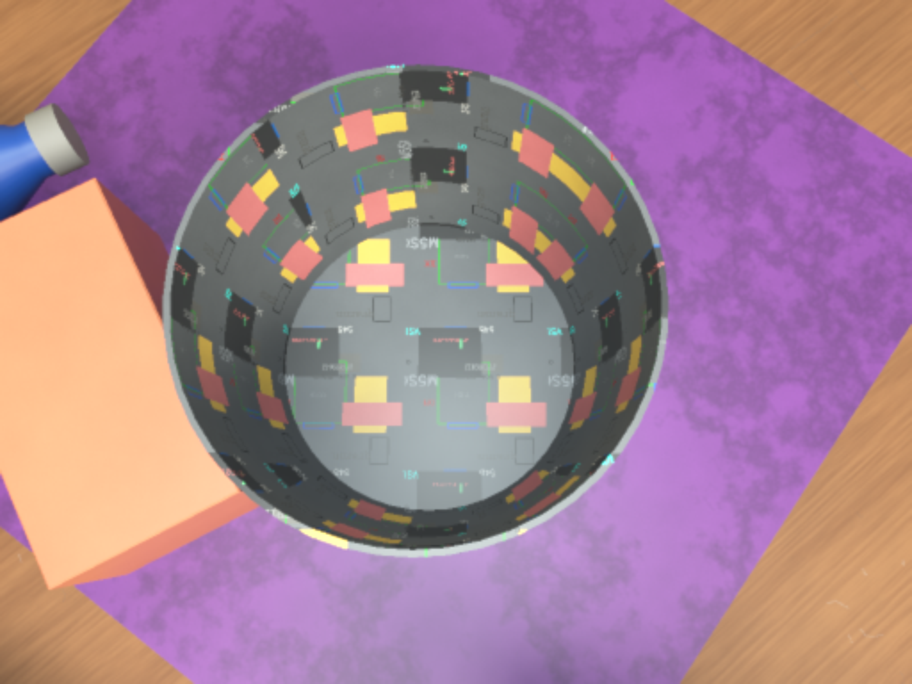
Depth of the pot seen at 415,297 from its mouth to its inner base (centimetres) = 12.8
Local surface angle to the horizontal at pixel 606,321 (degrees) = 84
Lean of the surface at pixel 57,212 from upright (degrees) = 90
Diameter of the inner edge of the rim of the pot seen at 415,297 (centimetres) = 15.8
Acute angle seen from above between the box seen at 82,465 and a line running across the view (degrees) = 63
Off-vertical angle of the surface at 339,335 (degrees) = 90
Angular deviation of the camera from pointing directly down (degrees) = 11
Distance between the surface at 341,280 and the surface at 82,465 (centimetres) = 14.4
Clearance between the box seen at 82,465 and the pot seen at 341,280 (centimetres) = 0.8
